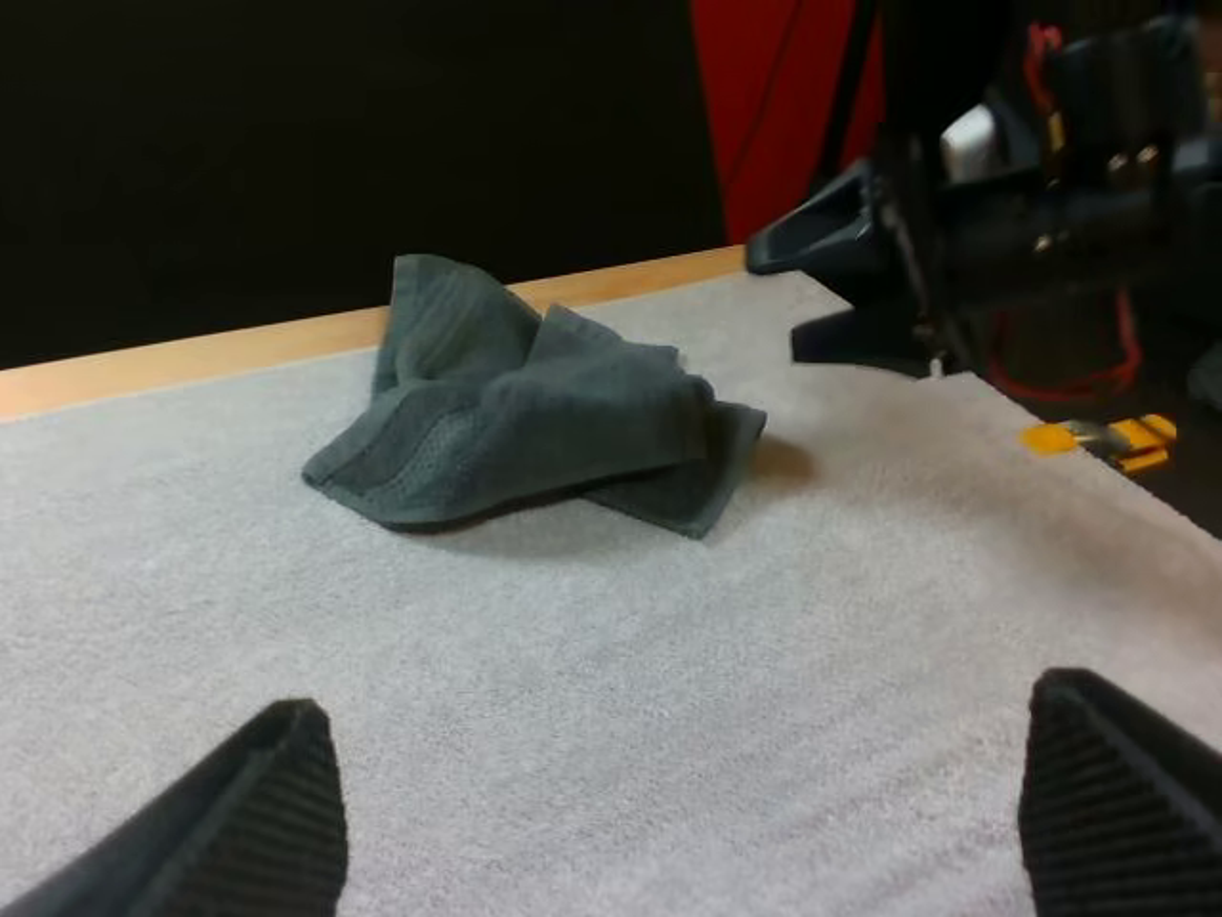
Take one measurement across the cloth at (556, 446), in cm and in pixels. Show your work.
Real size ≈ 24.5 cm
Edges: (375, 374), (721, 513)
Size in the image = √((721 − 375)² + (513 − 374)²) = 373 px
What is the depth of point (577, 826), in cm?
49.9
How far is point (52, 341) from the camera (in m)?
0.94
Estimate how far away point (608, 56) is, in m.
1.10
